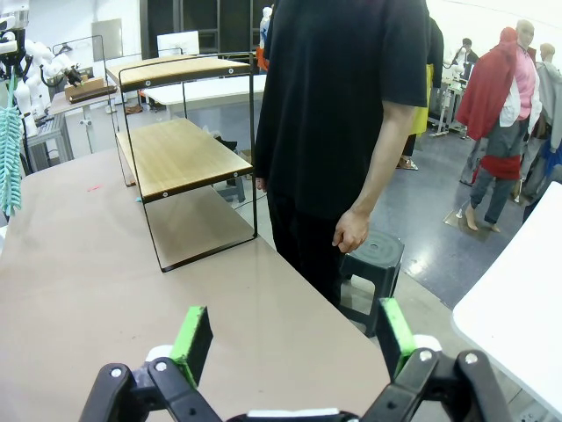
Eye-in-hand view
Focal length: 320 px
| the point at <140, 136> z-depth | 0.71 meters |
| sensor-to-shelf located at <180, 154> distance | 0.61 meters |
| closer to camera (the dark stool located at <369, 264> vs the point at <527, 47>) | the dark stool located at <369, 264> |
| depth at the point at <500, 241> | 2.03 meters |
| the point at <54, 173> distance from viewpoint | 0.92 meters |
